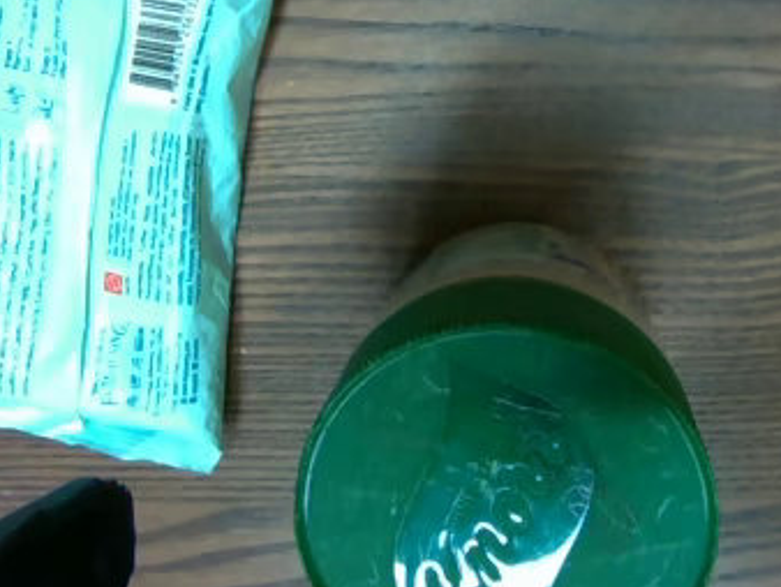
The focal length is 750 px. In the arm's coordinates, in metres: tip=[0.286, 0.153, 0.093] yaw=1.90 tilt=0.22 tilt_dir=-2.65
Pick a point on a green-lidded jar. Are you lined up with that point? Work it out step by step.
Green-lidded jar: pixel (509, 495)
Spot straight below the gripper: (494, 454)
Offset right in the picture ≈ 0.002 m
Offset up in the picture ≈ -0.007 m
Picture right, in the arm's axes = (cos(yaw), sin(yaw)) = (cos(1.90), sin(1.90)) = (-0.323, 0.946)
Picture up, in the arm's axes = (-sin(yaw), cos(yaw)) = (-0.946, -0.323)
Move = offset right × picture right + offset up × picture up = 0.002 × (-0.323, 0.946) + (-0.007) × (-0.946, -0.323) = (0.006, 0.004) m
Target = tip + move = (0.286, 0.153) + (0.006, 0.004) = (0.292, 0.157) m
Distance to move = √(0.006² + 0.004²) = 0.007 m
Lined up (within 0.02 m)? 0.007 < 0.02, so yes
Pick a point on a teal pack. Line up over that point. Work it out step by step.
Teal pack: pixel (93, 19)
Spot straight below the gripper: (494, 454)
Offset right in the picture ≈ -0.093 m
Offset up in the picture ≈ 0.069 m
Picture right, in the arm's axes = (cos(yaw), sin(yaw)) = (cos(1.90), sin(1.90)) = (-0.323, 0.946)
Picture up, in the arm's axes = (-sin(yaw), cos(yaw)) = (-0.946, -0.323)
Move = offset right × picture right + offset up × picture up = -0.093 × (-0.323, 0.946) + 0.069 × (-0.946, -0.323) = (-0.035, -0.110) m
Target = tip + move = (0.286, 0.153) + (-0.035, -0.110) = (0.251, 0.043) m
Distance to move = √((-0.035)² + (-0.110)²) = 0.115 m
Lined up before the move (within 0.02 m)? 0.115 ≥ 0.02, so no
